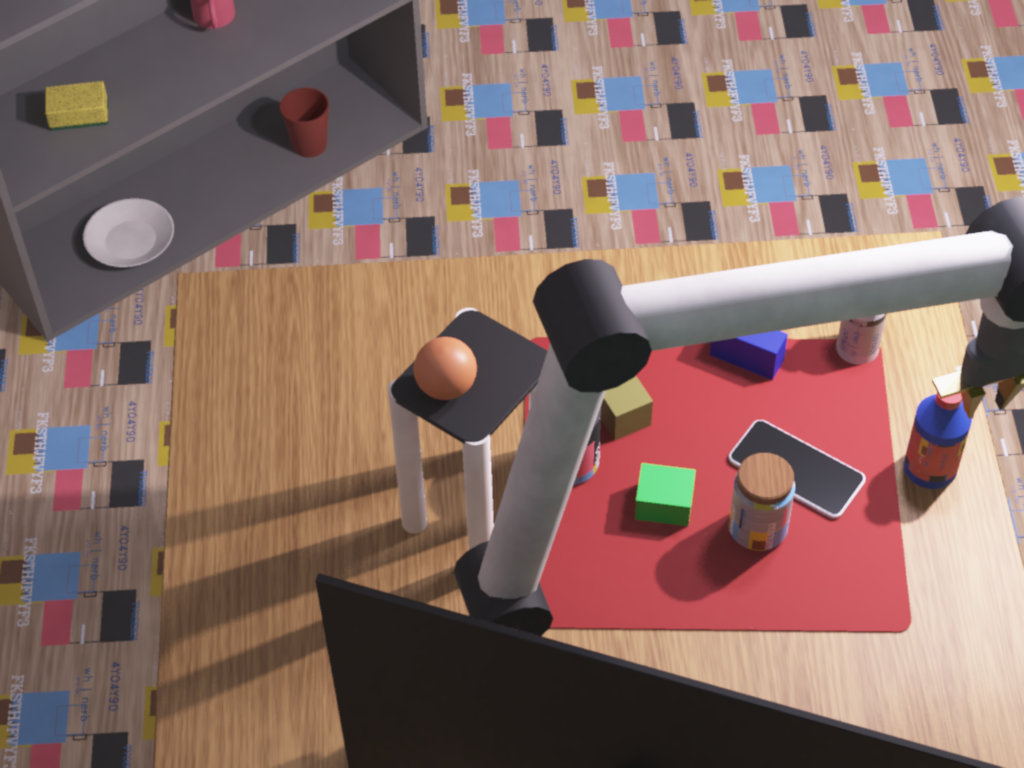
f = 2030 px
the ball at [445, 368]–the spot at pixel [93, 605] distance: 1.2 m
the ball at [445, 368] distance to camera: 2.1 m
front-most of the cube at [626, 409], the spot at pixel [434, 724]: the spot at pixel [434, 724]
